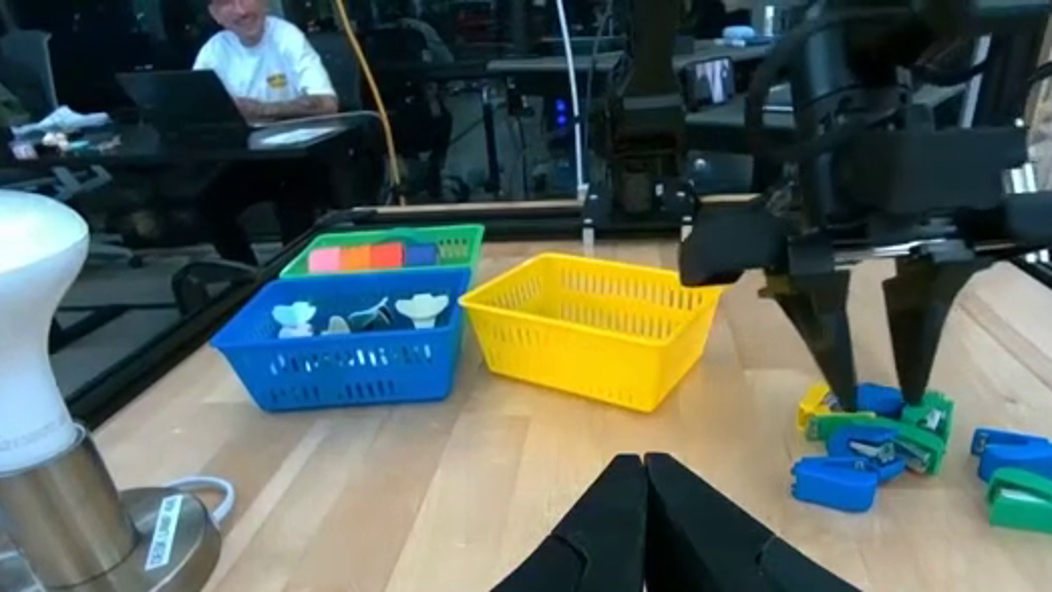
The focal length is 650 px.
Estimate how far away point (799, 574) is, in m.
0.065
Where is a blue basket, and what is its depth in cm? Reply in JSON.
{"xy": [391, 365], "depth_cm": 41.1}
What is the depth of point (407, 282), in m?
0.488
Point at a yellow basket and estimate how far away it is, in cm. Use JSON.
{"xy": [600, 313], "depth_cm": 51.9}
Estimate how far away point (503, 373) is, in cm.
45.2
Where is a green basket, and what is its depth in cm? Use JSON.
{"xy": [457, 240], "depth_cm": 58.7}
